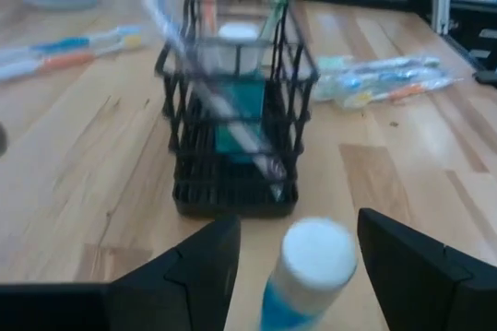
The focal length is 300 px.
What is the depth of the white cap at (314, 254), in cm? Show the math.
True span ≈ 2.3 cm
Opposite edges: (281, 254), (355, 254)
Apparent span = 355 - 281 = 74 px
Depth = focal length * true span / apparent span = 300 * 2.3 / 74 = 9.3 cm
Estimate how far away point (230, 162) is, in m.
0.213
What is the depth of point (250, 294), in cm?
16.5
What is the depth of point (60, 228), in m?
0.182
